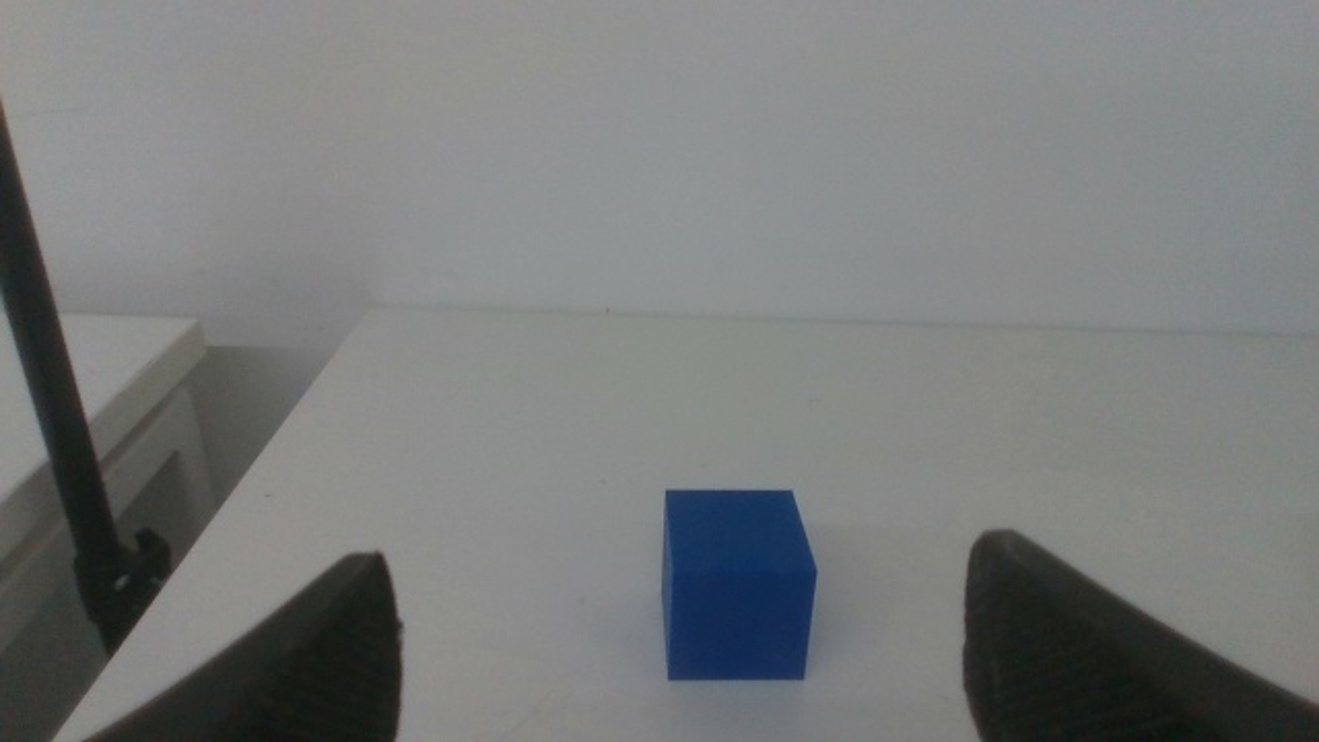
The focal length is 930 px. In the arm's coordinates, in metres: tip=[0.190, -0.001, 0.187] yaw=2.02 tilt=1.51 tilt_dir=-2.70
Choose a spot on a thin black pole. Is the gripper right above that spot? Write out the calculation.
Thin black pole: pixel (50, 392)
Going straight down, the gripper lands: below the picture
Gap right in the picture ≈ -0.284 m
Gap up in the picture ≈ 0.305 m
Picture right, in the arm's axes = (cos(yaw), sin(yaw)) = (cos(2.02), sin(2.02)) = (-0.434, 0.901)
Picture up, in the arm's axes = (-sin(yaw), cos(yaw)) = (-0.901, -0.434)
Move = gap right × picture right + gap up × picture up = -0.284 × (-0.434, 0.901) + 0.305 × (-0.901, -0.434) = (-0.152, -0.388) m
Goal = tip + move = (0.190, -0.001) + (-0.152, -0.388) = (0.038, -0.389) m
Distance to move = √((-0.152)² + (-0.388)²) = 0.417 m
Lined up (within 0.02 m)? 0.417 ≥ 0.02, so no
